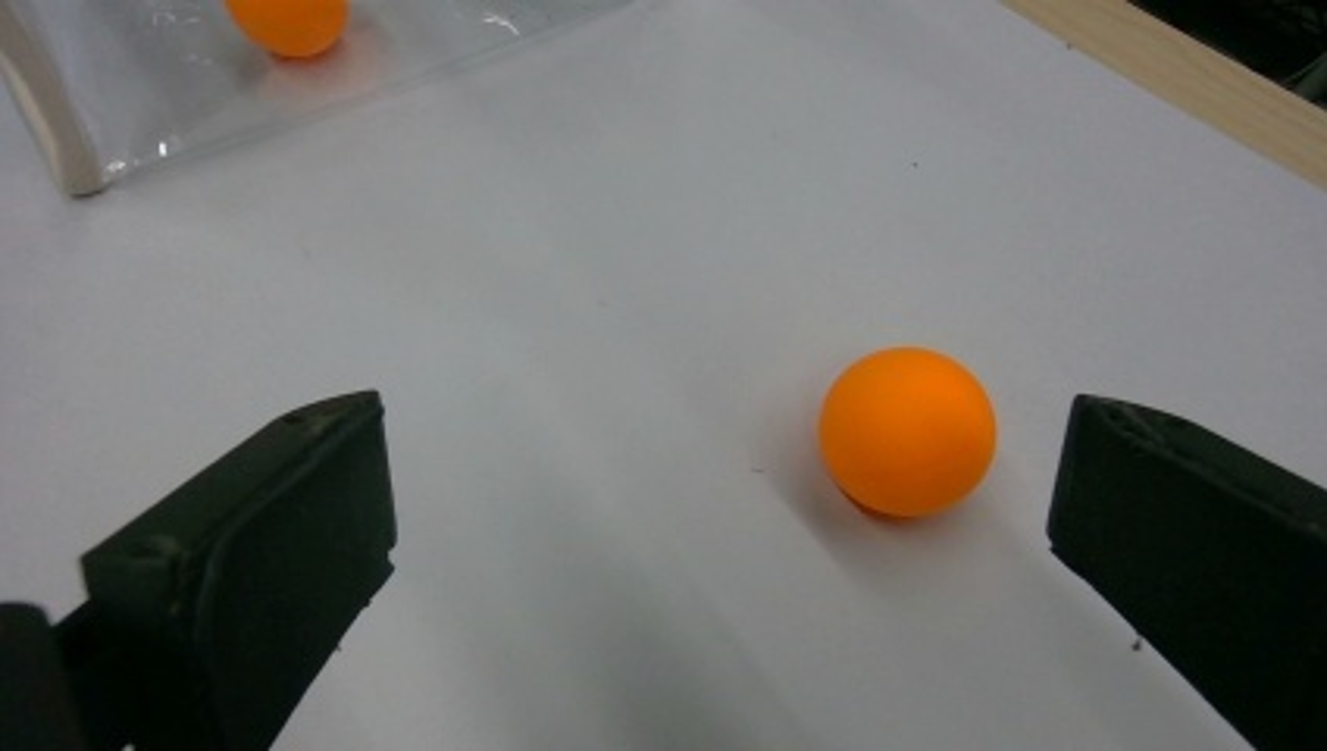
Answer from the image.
How wide does the loose orange ball measure? Reply in plain English. It's about 3.9 cm across.
Find the distance between the loose orange ball and the camera. Reply in plain English. Its depth is about 14.5 cm.
